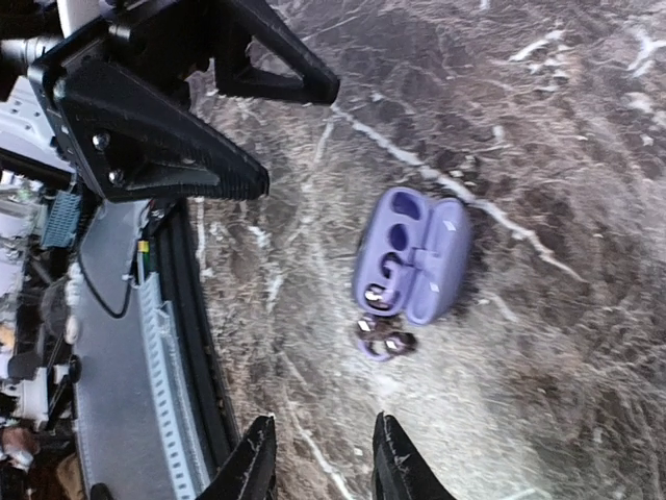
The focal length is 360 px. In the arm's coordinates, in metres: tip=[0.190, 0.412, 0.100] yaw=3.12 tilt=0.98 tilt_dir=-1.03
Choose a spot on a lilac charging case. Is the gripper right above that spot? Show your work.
Lilac charging case: at (414, 247)
Going straight down, the gripper lands at: (438, 402)
Offset right in the picture ≈ 0.000 m
Offset up in the picture ≈ 0.075 m
Picture right, in the arm's axes = (cos(yaw), sin(yaw)) = (cos(3.12), sin(3.12)) = (-1.000, 0.022)
Picture up, in the arm's axes = (-sin(yaw), cos(yaw)) = (-0.022, -1.000)
Move = offset right · picture right + offset up · picture up = 0.000 · (-1.000, 0.022) + 0.075 · (-0.022, -1.000) = (-0.002, -0.075) m
Target = tip + move = (0.190, 0.412) + (-0.002, -0.075) = (0.188, 0.337) m
Length of the move = √((-0.002)² + (-0.075)²) = 0.075 m
Lined up (within 0.02 m)? 0.075 ≥ 0.02, so no
